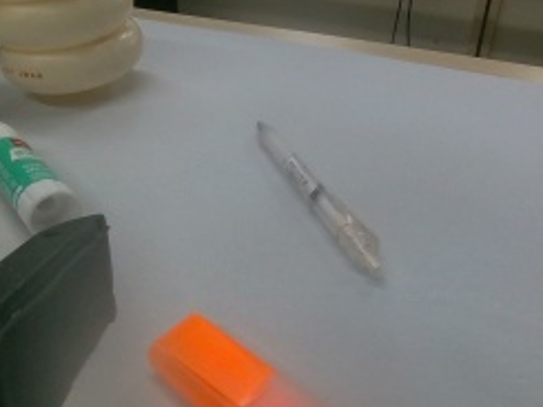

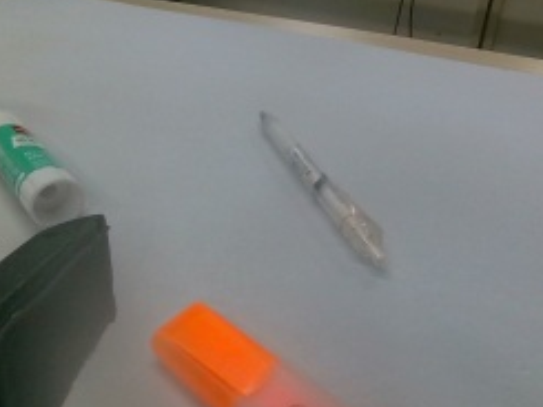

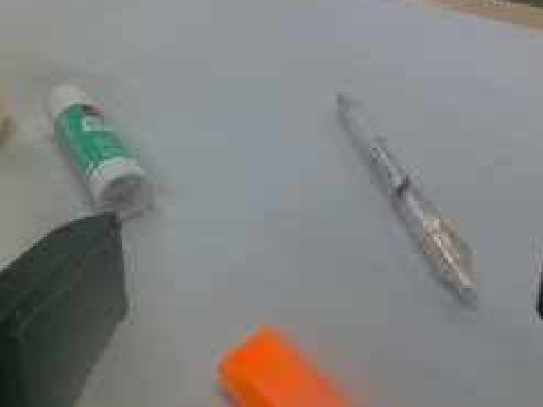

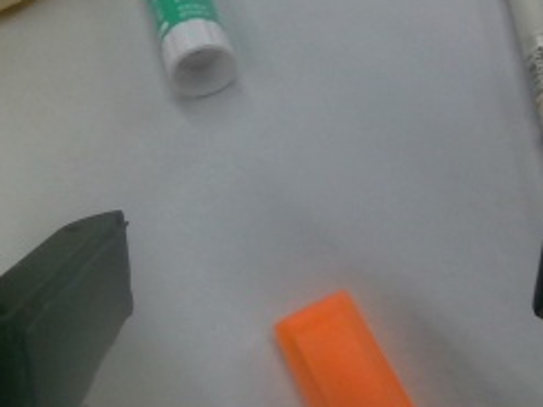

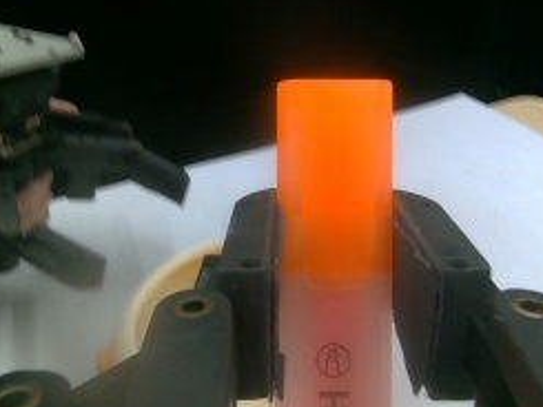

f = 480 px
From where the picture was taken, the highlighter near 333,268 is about eight centimetres away.
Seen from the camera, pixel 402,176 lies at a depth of forty-three centimetres.
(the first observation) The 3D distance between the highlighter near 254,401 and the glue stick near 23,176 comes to sixteen centimetres.
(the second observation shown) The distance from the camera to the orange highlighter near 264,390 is fourteen centimetres.
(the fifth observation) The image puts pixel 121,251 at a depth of thirty-nine centimetres.
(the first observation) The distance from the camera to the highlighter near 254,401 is fourteen centimetres.
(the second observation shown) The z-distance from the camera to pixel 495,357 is seventeen centimetres.
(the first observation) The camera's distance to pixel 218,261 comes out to twenty-one centimetres.
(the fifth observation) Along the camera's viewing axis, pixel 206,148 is eighty-six centimetres out.
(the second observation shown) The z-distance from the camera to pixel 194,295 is nineteen centimetres.
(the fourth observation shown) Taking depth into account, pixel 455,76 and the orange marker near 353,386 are twelve centimetres apart.
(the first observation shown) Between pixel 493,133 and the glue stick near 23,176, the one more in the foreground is the glue stick near 23,176.
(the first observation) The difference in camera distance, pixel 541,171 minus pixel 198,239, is four centimetres.
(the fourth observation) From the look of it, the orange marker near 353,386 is twelve centimetres from the camera.
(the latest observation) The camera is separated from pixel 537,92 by one hundred fifteen centimetres.
